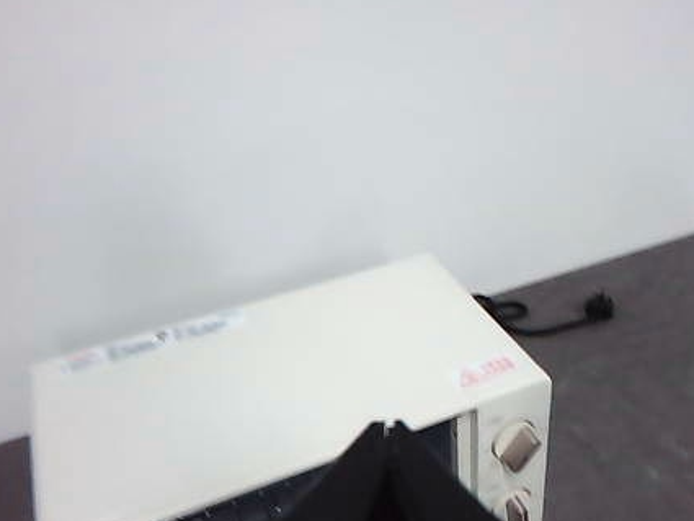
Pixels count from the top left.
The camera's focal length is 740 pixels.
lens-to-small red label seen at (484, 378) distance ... 53.7 centimetres
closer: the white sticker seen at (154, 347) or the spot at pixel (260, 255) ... the white sticker seen at (154, 347)
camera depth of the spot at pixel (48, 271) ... 78.3 centimetres
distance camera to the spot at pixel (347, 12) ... 76.0 centimetres
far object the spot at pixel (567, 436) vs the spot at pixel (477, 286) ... the spot at pixel (477, 286)
